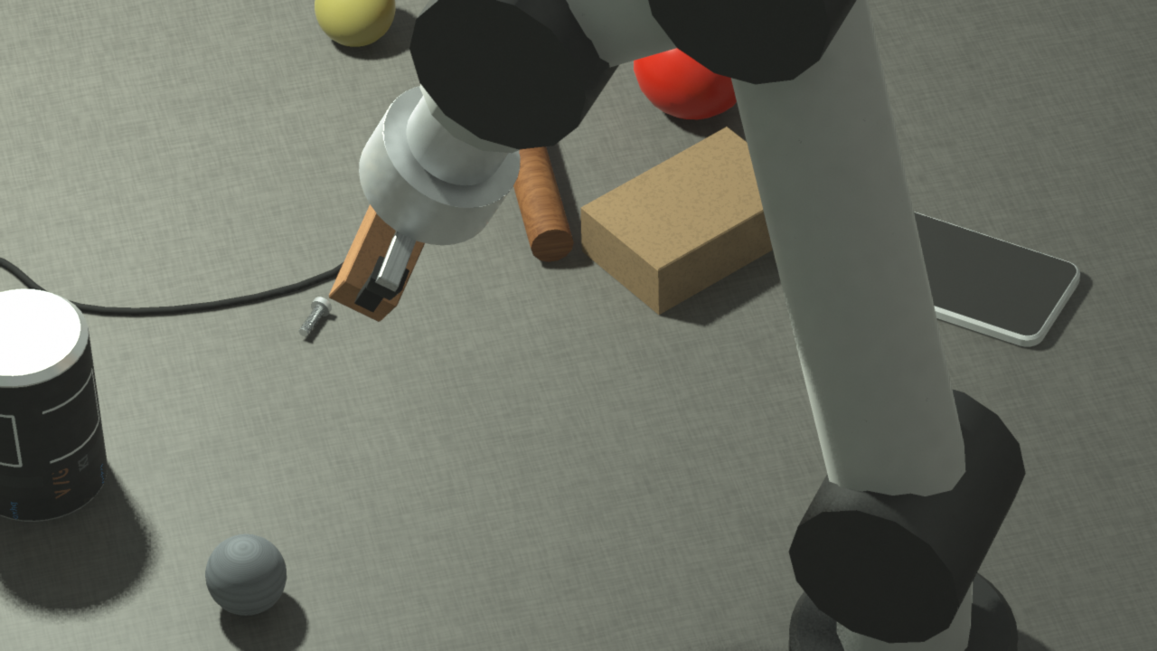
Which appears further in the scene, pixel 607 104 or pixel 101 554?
pixel 607 104

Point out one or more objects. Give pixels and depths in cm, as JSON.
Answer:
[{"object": "ball", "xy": [246, 574], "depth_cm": 226.6}]

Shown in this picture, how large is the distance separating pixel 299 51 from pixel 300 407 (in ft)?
1.01

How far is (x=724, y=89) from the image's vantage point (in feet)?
8.34

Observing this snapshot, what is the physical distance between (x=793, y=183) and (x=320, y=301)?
51.3 centimetres

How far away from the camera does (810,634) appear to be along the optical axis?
222.9cm

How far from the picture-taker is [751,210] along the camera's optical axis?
97.03 inches

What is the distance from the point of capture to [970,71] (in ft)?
8.54

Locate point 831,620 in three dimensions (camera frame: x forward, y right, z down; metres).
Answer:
(2.235, 0.130, 0.152)

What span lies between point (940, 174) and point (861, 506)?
46.3cm

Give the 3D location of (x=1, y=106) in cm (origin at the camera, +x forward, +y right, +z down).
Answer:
(260.2, -34.5, -13.1)

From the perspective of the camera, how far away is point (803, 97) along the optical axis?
1971 mm

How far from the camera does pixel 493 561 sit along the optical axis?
2.32 meters

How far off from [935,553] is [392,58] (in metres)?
0.65

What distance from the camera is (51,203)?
2.54 m

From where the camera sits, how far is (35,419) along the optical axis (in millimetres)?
2292

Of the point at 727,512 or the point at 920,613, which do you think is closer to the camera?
the point at 920,613
